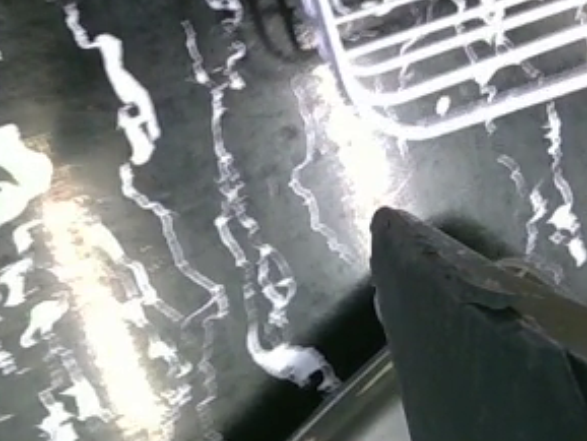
Q: Can you tell how far the surface at 27,234 is from the camera?
A) 0.184 m
B) 0.308 m
A: B)
Q: Taking 0.1 m as the threshold, is the surface at 230,198 beyond it from the camera?
A) Yes
B) No
A: A)
Q: Depth to the surface at 508,350, please.
A) 0.172 m
B) 0.535 m
C) 0.097 m
D) 0.303 m
A: C)
Q: Tell me how far into the scene the surface at 191,23 sits, measured from the camera.
A) 0.515 m
B) 0.301 m
C) 0.175 m
A: B)
Q: Depth to the surface at 19,13, please.
A) 0.168 m
B) 0.287 m
C) 0.490 m
A: B)
Q: What distance is the surface at 212,106 from the camera at?
A) 0.310 m
B) 0.206 m
A: A)
Q: Find the real distance, not the image one, between the surface at 19,13 and the surface at 212,106.
A) 0.083 m
B) 0.046 m
A: A)
